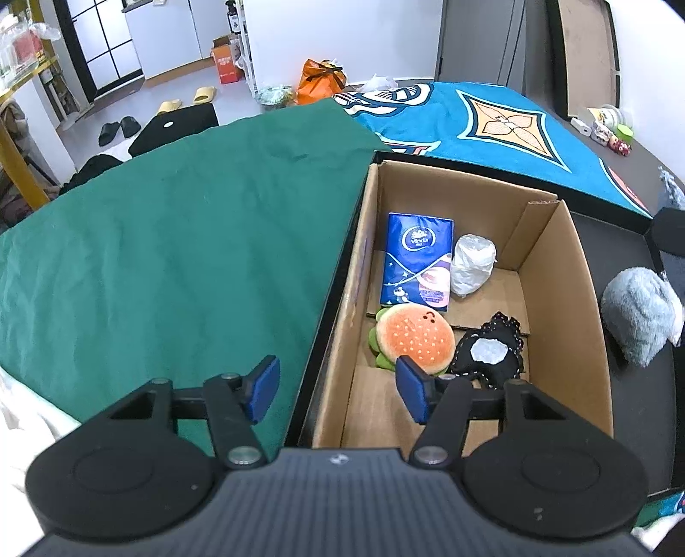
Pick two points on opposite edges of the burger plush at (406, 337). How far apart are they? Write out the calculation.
Real size ≈ 5.6 cm
Endpoints: (369, 334), (454, 341)
Size in the image = √((454 − 369)² + (341 − 334)²) = 85 px
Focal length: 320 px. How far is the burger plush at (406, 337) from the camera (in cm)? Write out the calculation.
Distance = focal length × real size / size in the image = 320 × 5.6 / 85 = 21.1 cm
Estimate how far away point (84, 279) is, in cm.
28.6
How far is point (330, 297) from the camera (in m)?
0.230
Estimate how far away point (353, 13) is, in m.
0.956
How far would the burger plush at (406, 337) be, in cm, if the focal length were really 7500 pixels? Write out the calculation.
Distance = focal length × real size / size in the image = 7500 × 5.6 / 85 = 494.1 cm
